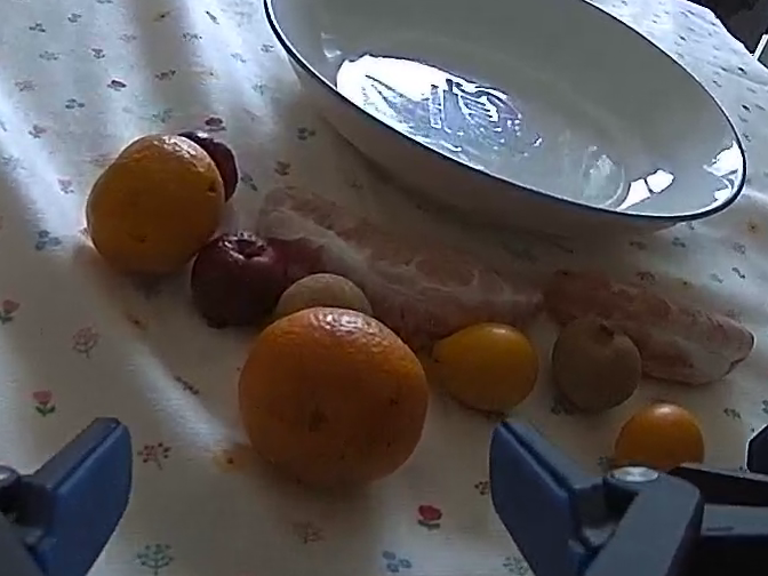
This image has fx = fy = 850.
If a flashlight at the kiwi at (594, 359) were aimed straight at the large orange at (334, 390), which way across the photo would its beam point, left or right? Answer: left
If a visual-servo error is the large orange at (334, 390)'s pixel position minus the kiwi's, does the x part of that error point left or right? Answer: left
